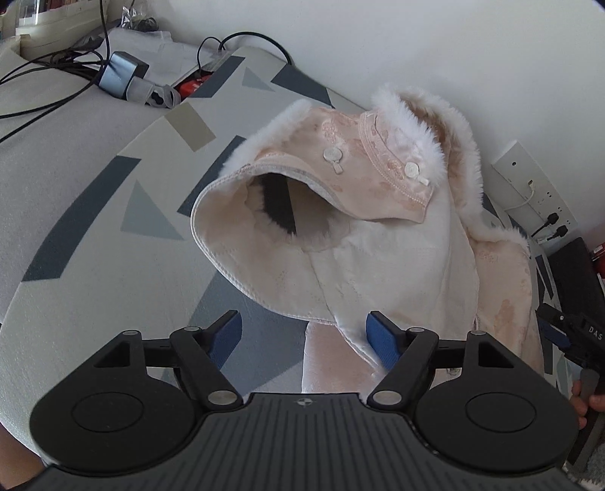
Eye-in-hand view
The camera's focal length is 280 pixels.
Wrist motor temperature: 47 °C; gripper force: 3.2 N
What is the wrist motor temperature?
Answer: 47 °C
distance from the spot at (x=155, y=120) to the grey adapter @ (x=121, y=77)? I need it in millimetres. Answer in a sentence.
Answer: A string stretched from the spot at (x=155, y=120) to the grey adapter @ (x=121, y=77) would measure 103 millimetres.
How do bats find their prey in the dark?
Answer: Many bats use echolocation, making high-pitched calls and listening for the echoes.
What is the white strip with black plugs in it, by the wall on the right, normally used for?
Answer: Supplying power to electrical devices
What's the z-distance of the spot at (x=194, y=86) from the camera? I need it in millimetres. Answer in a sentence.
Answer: The spot at (x=194, y=86) has a depth from the camera of 332 millimetres.
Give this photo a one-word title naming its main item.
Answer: Jacket
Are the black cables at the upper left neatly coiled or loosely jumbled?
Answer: The black cables are loosely jumbled.
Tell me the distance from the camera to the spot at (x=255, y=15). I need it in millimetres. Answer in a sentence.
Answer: The spot at (x=255, y=15) lies at roughly 356 millimetres from the camera.
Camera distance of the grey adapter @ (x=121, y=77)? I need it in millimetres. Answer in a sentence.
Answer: From where the picture was taken, the grey adapter @ (x=121, y=77) is about 257 millimetres away.
